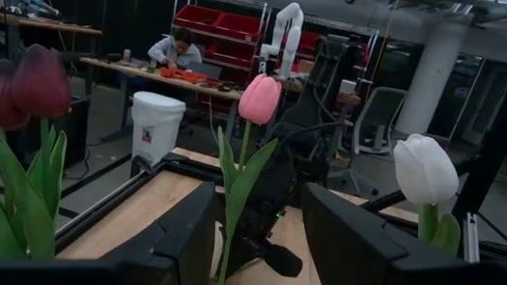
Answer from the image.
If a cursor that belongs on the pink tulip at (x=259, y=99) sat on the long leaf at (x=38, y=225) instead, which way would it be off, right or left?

Left

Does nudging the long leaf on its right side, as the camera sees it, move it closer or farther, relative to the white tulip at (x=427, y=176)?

Farther

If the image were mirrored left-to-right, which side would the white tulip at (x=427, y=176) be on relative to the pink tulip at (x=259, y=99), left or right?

Left

